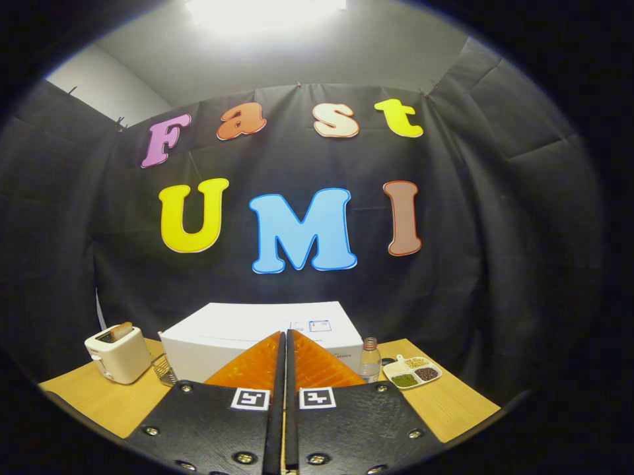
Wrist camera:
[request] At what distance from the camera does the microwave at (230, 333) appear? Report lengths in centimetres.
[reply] That's 36.9 centimetres.
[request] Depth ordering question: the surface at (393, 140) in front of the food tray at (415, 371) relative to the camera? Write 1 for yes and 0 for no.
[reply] 0
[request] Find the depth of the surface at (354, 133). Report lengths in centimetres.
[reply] Looks like 76.4 centimetres.
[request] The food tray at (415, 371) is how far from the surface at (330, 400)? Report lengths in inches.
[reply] 24.3 inches
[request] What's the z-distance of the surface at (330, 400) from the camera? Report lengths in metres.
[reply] The depth is 0.059 metres.
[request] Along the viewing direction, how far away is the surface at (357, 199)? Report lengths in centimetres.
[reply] Roughly 72.1 centimetres.
